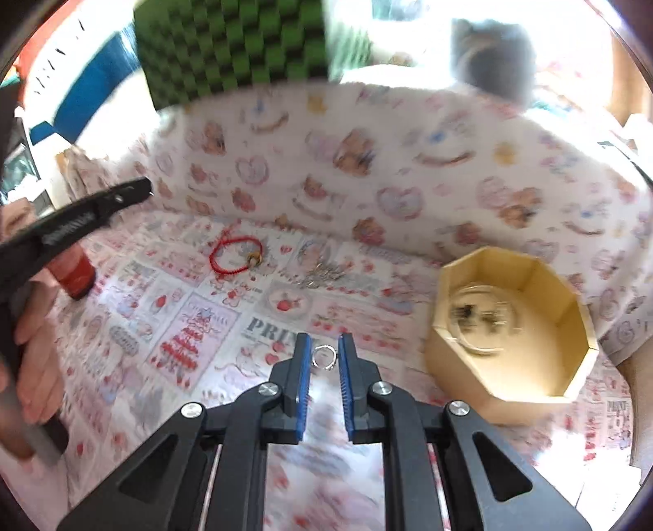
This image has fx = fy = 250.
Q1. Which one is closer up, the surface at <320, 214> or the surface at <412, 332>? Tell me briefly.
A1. Should be the surface at <412, 332>.

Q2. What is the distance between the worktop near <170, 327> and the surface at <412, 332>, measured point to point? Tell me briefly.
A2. About 17.9cm apart.

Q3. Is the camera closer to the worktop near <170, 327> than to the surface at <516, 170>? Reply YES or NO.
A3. NO

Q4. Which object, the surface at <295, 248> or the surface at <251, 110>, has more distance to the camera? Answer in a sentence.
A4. I think the surface at <295, 248>.

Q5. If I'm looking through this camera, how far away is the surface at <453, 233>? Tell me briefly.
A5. Close to 17.9cm.

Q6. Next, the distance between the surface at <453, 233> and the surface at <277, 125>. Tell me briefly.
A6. Just about 15.9cm.

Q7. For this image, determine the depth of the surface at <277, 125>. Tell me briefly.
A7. Depth: 16.6cm.

